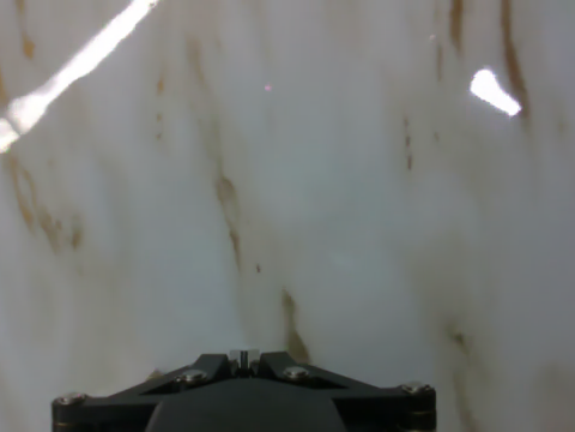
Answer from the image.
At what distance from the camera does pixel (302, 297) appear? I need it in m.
0.280 metres
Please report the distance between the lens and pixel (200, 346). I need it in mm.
280 millimetres
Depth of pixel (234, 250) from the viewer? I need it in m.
0.281 metres
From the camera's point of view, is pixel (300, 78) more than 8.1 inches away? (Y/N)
Y
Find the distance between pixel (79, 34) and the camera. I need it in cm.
28.4 centimetres
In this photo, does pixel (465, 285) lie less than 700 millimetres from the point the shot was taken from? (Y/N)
Y
